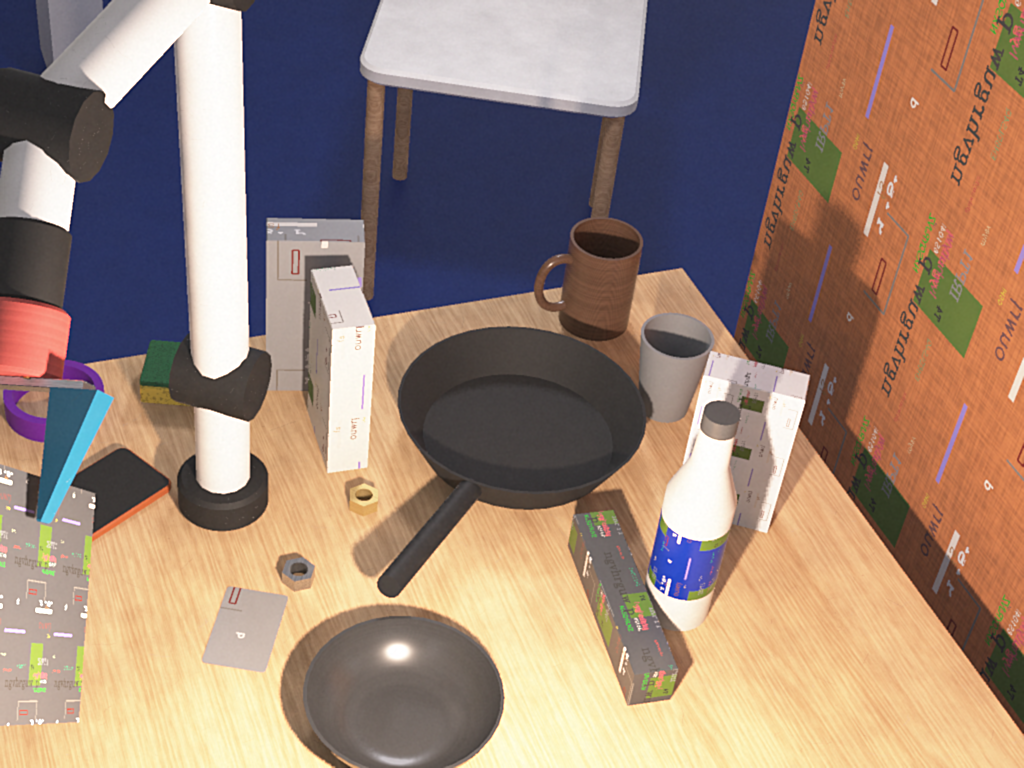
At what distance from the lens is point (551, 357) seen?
1.67 meters

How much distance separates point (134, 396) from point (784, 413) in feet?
2.05

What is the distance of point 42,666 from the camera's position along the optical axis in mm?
1061

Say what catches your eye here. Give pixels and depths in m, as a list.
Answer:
- pan (512, 426): 1.612 m
- mug (595, 279): 1.680 m

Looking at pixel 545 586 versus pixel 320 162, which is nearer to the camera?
pixel 545 586

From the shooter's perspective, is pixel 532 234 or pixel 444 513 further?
pixel 532 234

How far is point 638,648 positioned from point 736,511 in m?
0.22

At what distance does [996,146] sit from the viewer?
145.0cm

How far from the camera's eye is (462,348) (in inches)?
64.92

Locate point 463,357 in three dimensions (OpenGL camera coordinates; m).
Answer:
(-0.049, 0.027, -1.651)

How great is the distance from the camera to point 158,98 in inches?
128.67

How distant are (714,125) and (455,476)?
2.06 meters

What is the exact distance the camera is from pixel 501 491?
148.7 cm

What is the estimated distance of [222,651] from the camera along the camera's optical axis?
137.0 centimetres

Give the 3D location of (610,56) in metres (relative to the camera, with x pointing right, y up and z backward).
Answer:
(0.159, 0.527, -2.647)

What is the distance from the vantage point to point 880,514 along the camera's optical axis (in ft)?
5.68

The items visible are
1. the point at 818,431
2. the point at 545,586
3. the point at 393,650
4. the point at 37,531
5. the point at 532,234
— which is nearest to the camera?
the point at 37,531

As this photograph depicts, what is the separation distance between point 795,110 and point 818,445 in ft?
1.21
